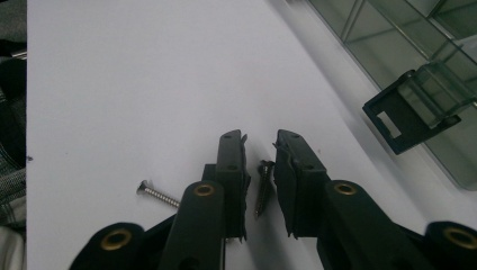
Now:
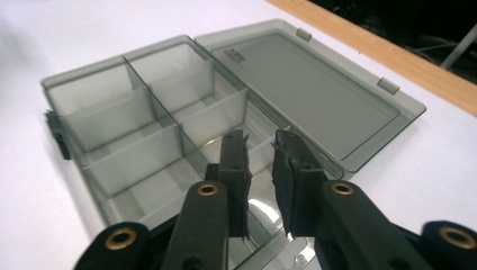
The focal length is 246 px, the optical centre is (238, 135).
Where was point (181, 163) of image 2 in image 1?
[427, 25]
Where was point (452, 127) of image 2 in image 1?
out of view
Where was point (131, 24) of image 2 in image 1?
out of view
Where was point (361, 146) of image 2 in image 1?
out of view
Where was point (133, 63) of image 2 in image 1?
out of view
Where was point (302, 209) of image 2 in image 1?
on the gripper
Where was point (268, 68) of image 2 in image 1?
out of view
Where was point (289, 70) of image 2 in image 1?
out of view
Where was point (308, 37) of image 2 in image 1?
out of view
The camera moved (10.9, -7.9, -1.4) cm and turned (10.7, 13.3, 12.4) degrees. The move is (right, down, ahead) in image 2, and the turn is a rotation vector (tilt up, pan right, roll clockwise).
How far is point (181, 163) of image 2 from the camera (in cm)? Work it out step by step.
In image 1: (427, 25)
Lens distortion: small
With the camera's turn undone = (427, 25) rotated by (-10.7, -13.3, -12.4) degrees = (323, 61)
Parallax in x = 323 - 181 = 142 px
Pixels from centre = 323 - 238 = 85 px
Depth = (focal length × move right - pixels from centre × move ahead) / parallax = (246 × 10.9 - 85 × (-1.4)) / 142 = (2681.4 - (-119)) / 142 = 2800.4 / 142 = 19.7 cm
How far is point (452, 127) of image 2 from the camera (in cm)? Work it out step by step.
In image 1: out of view, so can't triangulate
Estimated depth ≈ 24.1 cm
